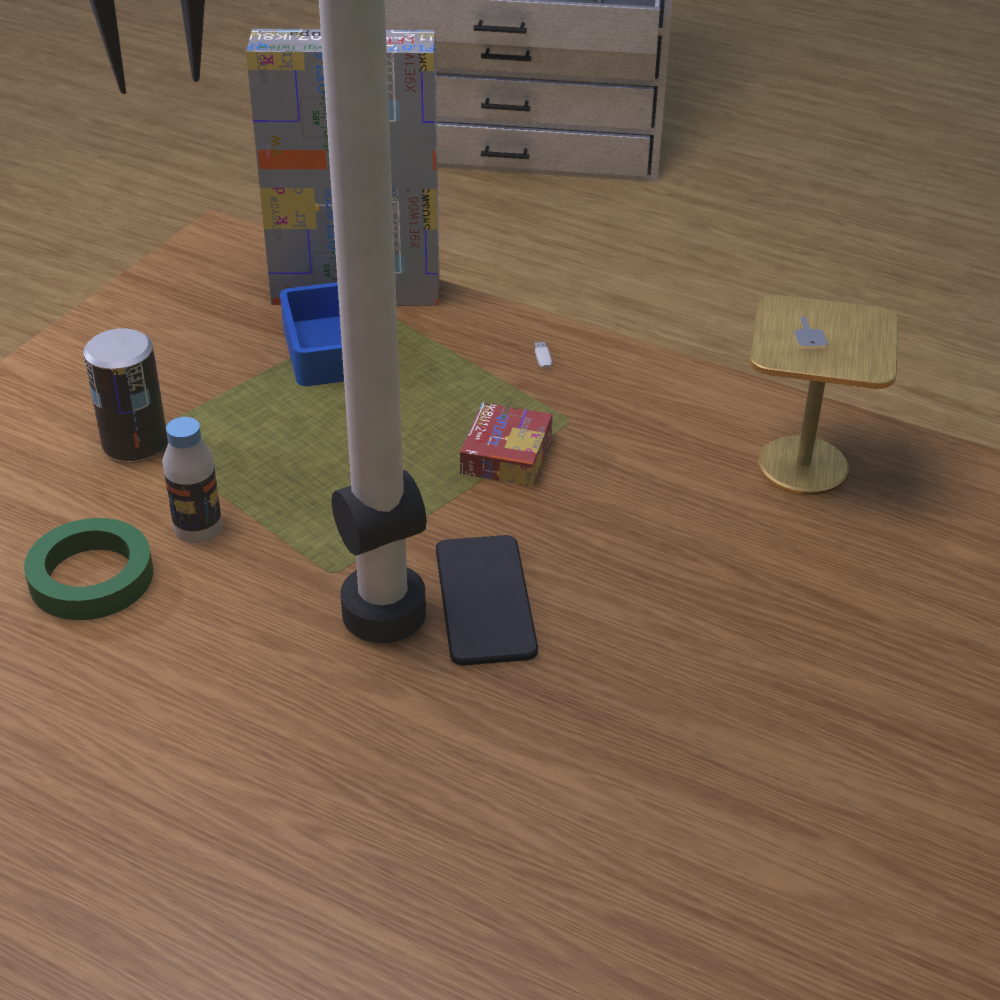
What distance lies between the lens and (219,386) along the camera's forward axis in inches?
65.55

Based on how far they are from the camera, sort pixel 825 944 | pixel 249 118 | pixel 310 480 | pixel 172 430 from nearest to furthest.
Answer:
pixel 825 944
pixel 172 430
pixel 310 480
pixel 249 118

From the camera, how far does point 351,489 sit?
129.7cm

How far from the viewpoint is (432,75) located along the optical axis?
5.271ft

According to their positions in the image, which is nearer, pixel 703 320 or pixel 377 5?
pixel 377 5

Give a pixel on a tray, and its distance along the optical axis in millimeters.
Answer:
(313, 333), 1737 millimeters

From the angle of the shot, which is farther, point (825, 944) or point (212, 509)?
point (212, 509)

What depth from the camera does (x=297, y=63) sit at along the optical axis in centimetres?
159.7

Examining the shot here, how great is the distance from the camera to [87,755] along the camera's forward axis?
1.273 metres

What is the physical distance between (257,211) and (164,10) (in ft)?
3.530

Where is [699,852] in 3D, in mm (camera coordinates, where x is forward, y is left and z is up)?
(1205, -154, -272)

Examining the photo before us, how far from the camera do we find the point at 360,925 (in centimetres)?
115.2

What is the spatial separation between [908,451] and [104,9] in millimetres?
892

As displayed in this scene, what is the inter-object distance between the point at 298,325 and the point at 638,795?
2.437ft

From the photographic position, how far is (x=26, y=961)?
1.126 metres

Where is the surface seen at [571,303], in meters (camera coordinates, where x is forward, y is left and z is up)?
(2.961, -0.136, 0.373)

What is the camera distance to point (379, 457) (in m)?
1.256

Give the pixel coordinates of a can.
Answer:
[126, 394]

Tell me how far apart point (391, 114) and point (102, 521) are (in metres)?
0.526
